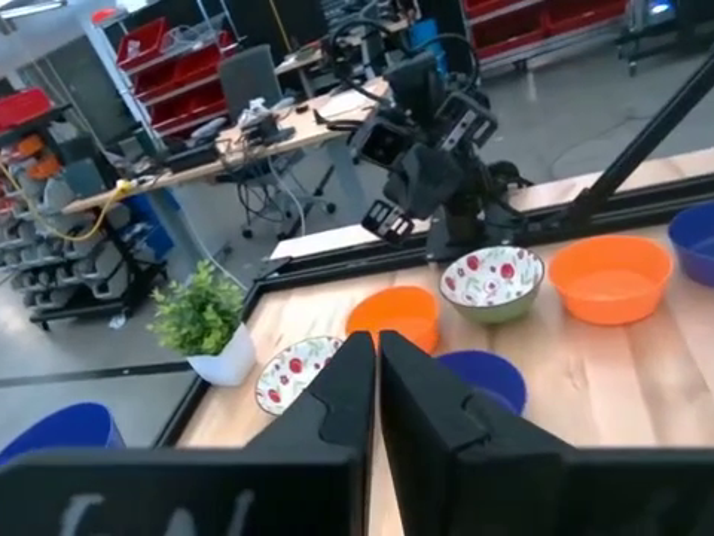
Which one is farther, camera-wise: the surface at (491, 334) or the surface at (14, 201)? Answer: surface at (14, 201)
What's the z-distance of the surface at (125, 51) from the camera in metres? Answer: 5.27
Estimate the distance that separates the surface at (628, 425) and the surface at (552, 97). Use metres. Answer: 3.78
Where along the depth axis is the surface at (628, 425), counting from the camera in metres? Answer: 0.43
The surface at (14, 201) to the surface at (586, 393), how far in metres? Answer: 3.44
